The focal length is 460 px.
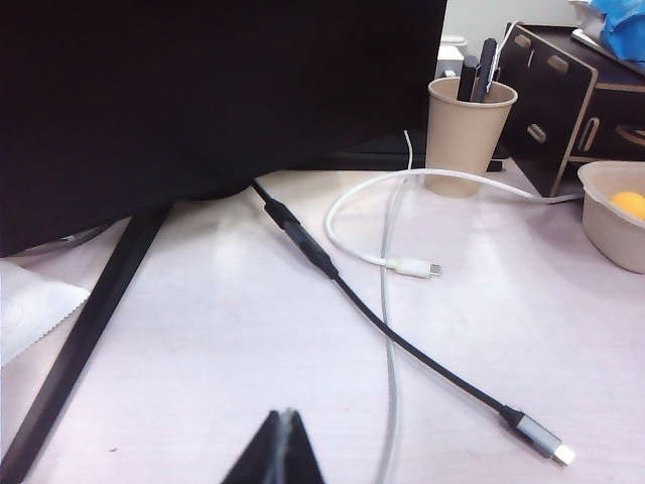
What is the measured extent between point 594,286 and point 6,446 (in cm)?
37.1

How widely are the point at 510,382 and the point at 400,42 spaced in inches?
10.54

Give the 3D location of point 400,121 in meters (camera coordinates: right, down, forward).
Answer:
(0.064, -0.112, 0.420)

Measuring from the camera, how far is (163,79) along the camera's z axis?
0.27 m

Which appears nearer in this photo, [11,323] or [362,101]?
[11,323]

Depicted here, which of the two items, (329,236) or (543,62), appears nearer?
(329,236)

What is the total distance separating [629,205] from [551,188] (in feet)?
0.27

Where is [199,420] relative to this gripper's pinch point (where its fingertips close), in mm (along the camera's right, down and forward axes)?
(-58, 53, 140)

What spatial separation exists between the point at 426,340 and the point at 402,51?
9.30 inches

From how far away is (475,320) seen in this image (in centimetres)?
30.0

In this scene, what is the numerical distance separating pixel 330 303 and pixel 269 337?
1.93 inches

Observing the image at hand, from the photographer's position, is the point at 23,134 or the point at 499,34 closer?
the point at 23,134

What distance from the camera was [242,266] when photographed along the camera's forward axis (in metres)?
0.34

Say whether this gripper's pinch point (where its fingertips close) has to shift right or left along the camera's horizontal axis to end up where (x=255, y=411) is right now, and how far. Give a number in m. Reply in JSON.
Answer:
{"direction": "left", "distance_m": 0.030}

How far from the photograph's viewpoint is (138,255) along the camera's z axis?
0.34 m

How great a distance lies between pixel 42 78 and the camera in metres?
0.23

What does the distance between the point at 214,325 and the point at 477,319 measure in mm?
170

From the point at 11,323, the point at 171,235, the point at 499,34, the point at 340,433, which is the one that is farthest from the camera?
the point at 499,34

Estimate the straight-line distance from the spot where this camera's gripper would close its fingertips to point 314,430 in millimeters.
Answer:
149

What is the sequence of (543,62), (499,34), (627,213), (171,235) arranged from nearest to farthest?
(627,213), (171,235), (543,62), (499,34)

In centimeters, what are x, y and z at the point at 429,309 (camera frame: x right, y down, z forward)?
(6.6, 4.4, 30.7)

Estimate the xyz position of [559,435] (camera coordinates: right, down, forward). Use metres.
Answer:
(0.117, 0.098, 0.235)

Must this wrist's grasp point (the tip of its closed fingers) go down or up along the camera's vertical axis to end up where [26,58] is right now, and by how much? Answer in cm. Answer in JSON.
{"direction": "up", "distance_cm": 12.8}

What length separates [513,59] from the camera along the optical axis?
19.73 inches

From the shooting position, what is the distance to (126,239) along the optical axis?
1.157 ft

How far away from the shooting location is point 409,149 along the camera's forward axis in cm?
48.8

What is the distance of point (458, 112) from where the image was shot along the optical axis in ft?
1.25
